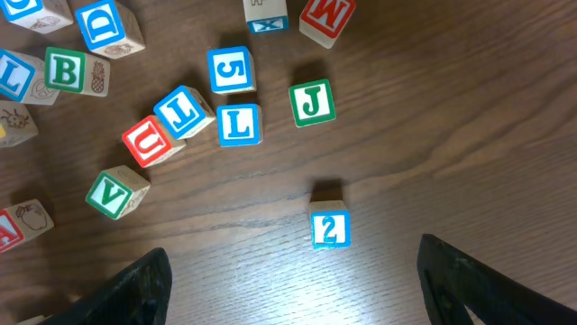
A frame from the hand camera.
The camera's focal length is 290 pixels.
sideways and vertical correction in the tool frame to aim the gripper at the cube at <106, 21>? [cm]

13.1 centimetres left, 7.6 centimetres up

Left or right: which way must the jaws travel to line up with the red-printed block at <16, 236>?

Left

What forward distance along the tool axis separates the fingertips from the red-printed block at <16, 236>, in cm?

11.4 centimetres

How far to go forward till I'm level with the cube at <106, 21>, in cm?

16.1 centimetres

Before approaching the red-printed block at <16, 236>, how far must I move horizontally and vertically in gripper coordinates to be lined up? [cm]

21.8 centimetres left, 8.1 centimetres down

